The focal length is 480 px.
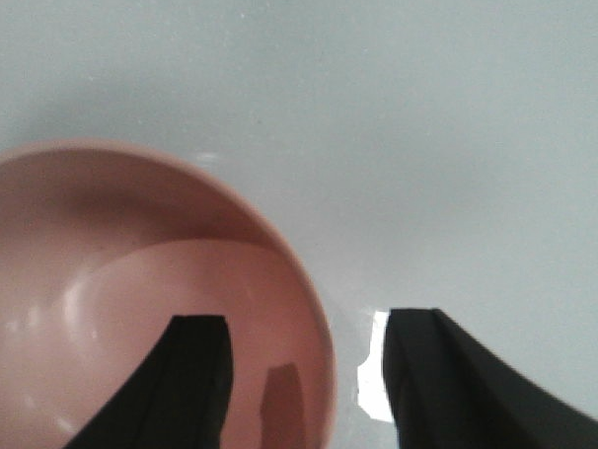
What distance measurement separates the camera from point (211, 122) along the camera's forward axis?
18.9 centimetres

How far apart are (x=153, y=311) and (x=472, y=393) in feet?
0.441

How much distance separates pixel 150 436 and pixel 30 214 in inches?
4.18

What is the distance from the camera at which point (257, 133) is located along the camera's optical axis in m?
0.188

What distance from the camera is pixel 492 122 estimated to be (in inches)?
7.21

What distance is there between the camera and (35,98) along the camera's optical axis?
0.629ft

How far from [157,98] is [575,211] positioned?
6.52 inches

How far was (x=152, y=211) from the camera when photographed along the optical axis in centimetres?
16.8

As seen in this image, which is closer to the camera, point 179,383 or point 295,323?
point 179,383

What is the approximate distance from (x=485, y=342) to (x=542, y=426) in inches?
5.16

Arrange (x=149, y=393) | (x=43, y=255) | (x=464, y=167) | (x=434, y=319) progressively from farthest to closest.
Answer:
(x=464, y=167), (x=43, y=255), (x=434, y=319), (x=149, y=393)

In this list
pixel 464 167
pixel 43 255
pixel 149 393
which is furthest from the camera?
pixel 464 167

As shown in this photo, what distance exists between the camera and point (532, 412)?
0.072m

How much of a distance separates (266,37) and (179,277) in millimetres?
97

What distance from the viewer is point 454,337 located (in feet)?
0.310

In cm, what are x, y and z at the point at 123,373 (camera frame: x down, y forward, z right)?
(5.7, 18.7, -6.7)

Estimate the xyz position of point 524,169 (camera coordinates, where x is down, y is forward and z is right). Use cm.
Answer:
(-2.1, 18.5, 8.5)

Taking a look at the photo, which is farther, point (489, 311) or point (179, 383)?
point (489, 311)

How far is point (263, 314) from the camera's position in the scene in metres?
0.182

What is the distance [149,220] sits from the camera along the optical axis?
0.565ft

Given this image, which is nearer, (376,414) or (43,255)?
(43,255)

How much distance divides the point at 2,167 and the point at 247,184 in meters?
0.082

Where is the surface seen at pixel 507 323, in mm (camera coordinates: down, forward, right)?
(38, 192, 81)
